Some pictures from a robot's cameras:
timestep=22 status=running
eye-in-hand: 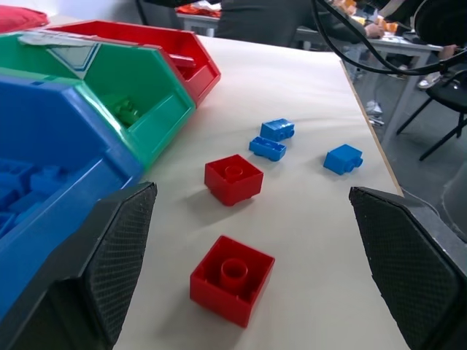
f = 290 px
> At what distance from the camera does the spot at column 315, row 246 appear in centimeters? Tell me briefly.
The camera is 18.8 cm from the spot at column 315, row 246.
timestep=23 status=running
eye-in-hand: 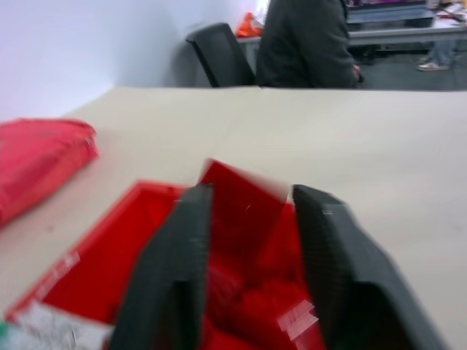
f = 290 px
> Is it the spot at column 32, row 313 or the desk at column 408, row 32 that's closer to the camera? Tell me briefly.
The spot at column 32, row 313 is the nearer one.
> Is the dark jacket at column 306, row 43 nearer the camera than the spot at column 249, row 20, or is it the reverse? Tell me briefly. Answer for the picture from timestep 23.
The dark jacket at column 306, row 43, it seems.
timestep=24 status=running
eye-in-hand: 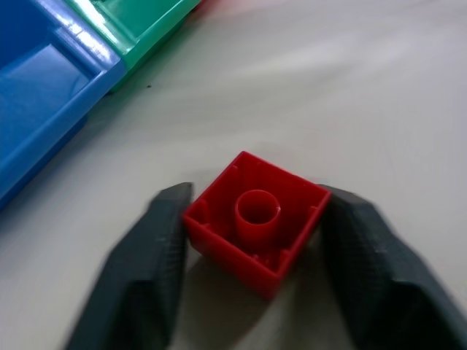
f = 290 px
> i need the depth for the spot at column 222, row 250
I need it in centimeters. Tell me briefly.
It's about 8.1 cm away.
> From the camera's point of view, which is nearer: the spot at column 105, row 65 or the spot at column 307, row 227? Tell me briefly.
The spot at column 307, row 227 is nearer the lens.
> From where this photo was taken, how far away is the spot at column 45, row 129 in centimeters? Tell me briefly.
Roughly 10.6 cm.
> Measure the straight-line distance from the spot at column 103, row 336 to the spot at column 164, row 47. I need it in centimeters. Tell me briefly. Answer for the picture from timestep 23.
Looks like 89.0 cm.
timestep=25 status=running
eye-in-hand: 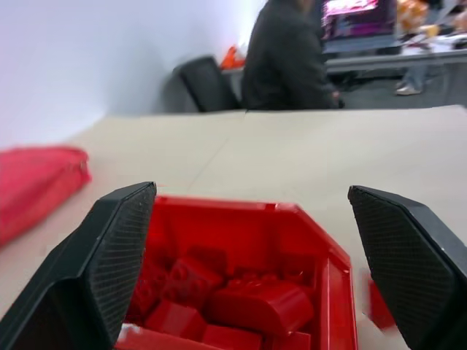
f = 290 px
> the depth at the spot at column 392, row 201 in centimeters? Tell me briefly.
Around 7.9 cm.
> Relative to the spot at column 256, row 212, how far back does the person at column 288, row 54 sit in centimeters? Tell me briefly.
63.4 cm more distance.
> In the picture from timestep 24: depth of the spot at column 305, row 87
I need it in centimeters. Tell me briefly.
It's 15.8 cm away.
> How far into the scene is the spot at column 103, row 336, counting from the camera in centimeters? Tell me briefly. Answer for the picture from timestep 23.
The camera is 13.5 cm from the spot at column 103, row 336.
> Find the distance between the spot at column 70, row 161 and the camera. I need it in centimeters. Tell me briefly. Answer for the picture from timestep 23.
About 40.2 cm.
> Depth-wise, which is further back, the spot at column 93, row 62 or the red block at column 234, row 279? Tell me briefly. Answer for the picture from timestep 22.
The spot at column 93, row 62 is the farther one.
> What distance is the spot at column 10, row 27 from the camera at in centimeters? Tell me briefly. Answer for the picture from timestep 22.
43.8 cm.
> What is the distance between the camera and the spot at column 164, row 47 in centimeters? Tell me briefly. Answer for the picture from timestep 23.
I'd estimate 87.5 cm.
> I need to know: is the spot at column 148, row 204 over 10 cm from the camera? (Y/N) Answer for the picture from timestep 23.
Y.
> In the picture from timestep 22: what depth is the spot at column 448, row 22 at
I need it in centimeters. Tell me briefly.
It's 25.8 cm away.
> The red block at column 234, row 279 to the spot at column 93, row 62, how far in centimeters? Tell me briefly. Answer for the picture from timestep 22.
Estimated: 24.9 cm.
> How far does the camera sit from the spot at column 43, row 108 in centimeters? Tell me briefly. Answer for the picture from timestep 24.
About 10.8 cm from the camera.
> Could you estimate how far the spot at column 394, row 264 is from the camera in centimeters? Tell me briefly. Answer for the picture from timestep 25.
About 7.5 cm from the camera.
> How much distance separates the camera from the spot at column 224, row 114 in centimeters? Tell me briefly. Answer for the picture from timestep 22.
Around 35.5 cm.
